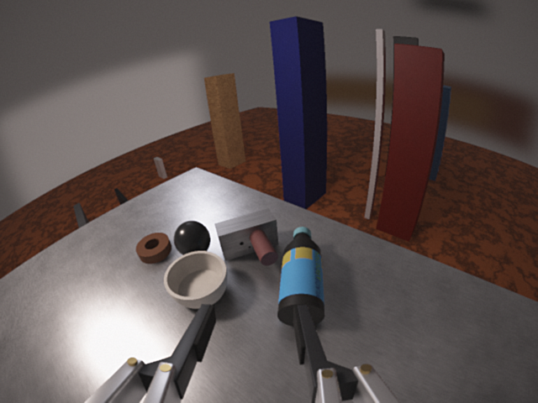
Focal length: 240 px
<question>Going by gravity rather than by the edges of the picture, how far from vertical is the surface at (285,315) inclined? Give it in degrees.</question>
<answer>0 degrees</answer>
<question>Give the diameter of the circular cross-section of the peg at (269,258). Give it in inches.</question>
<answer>1.1 inches</answer>
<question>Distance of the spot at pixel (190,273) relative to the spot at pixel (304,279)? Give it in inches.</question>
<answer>7.6 inches</answer>
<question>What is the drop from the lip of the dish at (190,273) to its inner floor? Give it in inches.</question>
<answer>1.3 inches</answer>
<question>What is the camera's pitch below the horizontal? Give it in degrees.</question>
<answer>32 degrees</answer>
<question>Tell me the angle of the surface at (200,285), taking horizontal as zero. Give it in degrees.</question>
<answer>0 degrees</answer>
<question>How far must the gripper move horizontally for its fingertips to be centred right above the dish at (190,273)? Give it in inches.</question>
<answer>7.4 inches</answer>
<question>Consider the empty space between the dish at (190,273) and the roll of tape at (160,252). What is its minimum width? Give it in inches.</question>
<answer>2.7 inches</answer>
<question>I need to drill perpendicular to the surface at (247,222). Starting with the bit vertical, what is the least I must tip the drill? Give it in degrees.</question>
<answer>0 degrees</answer>
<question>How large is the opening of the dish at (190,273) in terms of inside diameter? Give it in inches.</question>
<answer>3.4 inches</answer>
